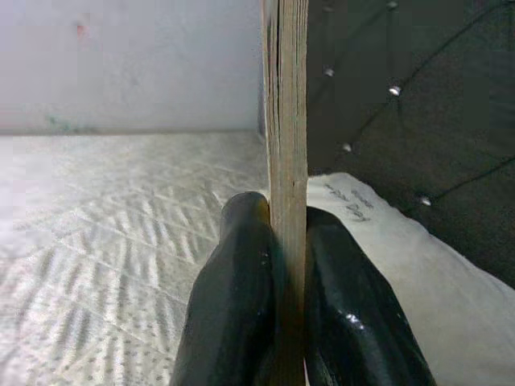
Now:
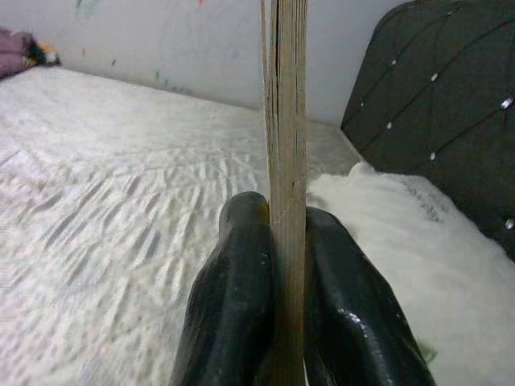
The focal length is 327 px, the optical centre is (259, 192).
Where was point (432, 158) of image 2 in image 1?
[348, 149]
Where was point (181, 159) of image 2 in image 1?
[98, 213]
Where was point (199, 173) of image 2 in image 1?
[122, 224]
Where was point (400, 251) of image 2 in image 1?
hidden
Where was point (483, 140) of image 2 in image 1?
[385, 127]
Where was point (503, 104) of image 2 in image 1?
[391, 91]
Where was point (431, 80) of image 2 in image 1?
[329, 75]
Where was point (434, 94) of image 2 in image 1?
[334, 88]
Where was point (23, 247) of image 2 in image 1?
out of view
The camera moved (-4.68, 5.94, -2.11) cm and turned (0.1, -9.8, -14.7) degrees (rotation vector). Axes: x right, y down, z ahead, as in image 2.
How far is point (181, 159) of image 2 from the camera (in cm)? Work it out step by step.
In image 1: (98, 213)
Lens distortion: small
Corrected for the turn = (98, 213) rotated by (-0.1, 9.8, 14.7) degrees = (162, 180)
Parallax in y = 180 − 159 = 21 px
Pixels from centre = 180 − 192 = -12 px
Depth = (focal length × move down − pixels from centre × move ahead) / parallax = (327 × 5.94 − (-12) × (-2.11)) / 21 = (1942.38 − 25.32) / 21 = 1917.06 / 21 = 91.3 cm
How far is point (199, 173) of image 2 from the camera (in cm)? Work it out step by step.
In image 1: (122, 224)
Lens distortion: small
Corrected for the turn = (122, 224) rotated by (-0.1, 9.8, 14.7) degrees = (180, 196)
Parallax in y = 196 − 173 = 23 px
Pixels from centre = 196 − 192 = 4 px
Depth = (focal length × move down − pixels from centre × move ahead) / parallax = (327 × 5.94 − 4 × (-2.11)) / 23 = (1942.38 − (-8.44)) / 23 = 1950.82 / 23 = 84.8 cm
